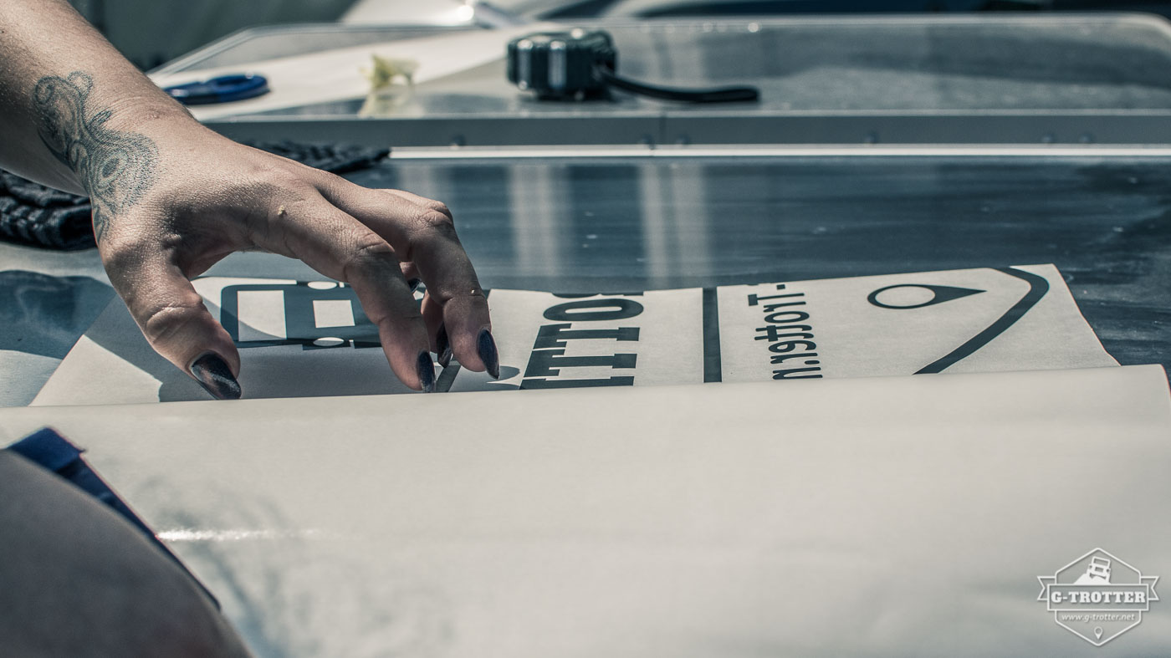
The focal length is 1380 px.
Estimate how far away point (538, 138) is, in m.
0.93
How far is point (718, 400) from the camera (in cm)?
45.6
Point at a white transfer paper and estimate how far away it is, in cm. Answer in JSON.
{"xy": [615, 339], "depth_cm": 57.6}
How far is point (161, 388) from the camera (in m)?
0.54
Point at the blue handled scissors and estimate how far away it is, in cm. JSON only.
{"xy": [219, 89], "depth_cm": 101.5}
